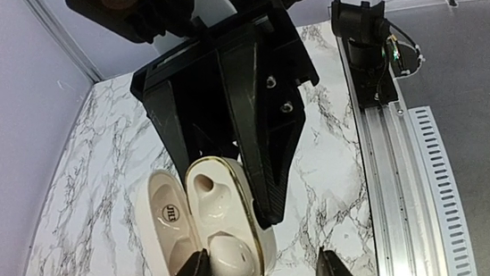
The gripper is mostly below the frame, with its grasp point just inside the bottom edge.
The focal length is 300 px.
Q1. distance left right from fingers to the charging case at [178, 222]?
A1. It's 0.032m left.

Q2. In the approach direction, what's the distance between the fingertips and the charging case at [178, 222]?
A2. Roughly 0.017m ahead of the tips.

